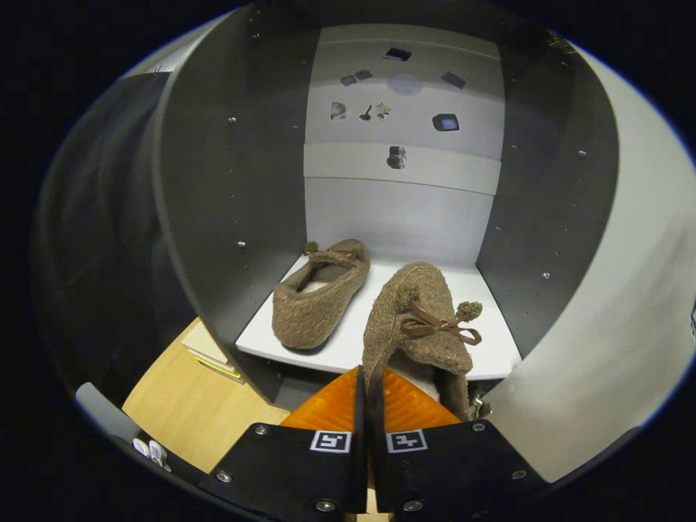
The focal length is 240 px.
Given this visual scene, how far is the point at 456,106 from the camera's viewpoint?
10.92 inches

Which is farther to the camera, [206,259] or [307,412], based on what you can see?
[206,259]

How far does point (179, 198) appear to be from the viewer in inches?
6.18

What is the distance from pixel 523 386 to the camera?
0.159 m

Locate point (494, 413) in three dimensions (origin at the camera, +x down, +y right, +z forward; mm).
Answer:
(212, 172, 186)

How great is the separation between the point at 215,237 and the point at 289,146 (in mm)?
210

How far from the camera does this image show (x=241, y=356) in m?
0.261

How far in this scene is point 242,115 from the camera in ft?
0.641

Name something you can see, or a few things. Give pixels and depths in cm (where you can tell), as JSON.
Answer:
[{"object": "white shelf", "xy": [342, 346], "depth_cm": 24.4}, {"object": "small brown ribbon bow", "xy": [438, 328]}, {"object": "pale back panel", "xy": [402, 145], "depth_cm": 33.8}, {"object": "open shoe cabinet", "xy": [228, 188], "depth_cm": 21.7}, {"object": "light cabinet door", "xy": [626, 304]}]

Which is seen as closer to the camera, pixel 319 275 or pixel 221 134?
pixel 221 134

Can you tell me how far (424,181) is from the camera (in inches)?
14.21

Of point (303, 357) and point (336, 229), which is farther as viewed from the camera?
point (336, 229)

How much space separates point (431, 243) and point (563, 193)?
272 millimetres

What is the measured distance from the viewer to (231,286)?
0.245m

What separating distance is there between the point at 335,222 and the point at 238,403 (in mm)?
506

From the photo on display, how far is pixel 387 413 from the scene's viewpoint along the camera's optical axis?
82 mm

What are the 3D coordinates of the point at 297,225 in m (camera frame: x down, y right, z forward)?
(-0.071, -0.089, 0.408)

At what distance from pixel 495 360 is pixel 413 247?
0.901 feet
